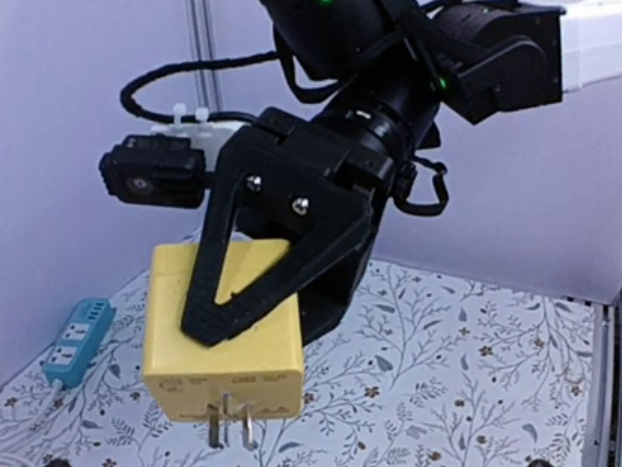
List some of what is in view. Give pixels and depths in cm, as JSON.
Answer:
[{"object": "metal prongs", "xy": [216, 428], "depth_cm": 20.2}]

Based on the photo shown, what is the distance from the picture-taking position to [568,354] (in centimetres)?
60.1

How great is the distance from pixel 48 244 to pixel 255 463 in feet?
1.343

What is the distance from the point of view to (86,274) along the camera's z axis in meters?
0.726

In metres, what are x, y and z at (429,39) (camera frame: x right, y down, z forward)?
(0.063, -0.102, 0.254)

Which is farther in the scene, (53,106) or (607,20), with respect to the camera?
(53,106)

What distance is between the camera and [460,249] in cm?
81.9

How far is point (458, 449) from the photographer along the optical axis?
1.643 ft

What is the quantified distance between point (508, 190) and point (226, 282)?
2.094 feet

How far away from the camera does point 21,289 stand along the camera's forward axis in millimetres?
620

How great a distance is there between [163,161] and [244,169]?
0.212 ft

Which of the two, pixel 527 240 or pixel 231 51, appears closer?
pixel 527 240

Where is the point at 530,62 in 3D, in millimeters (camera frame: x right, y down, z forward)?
(122, -94, 256)

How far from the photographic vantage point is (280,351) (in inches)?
7.22

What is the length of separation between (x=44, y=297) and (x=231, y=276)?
57.8 cm

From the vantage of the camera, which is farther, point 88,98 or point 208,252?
point 88,98

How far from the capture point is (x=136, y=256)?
0.819 metres

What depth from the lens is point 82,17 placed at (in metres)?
0.622
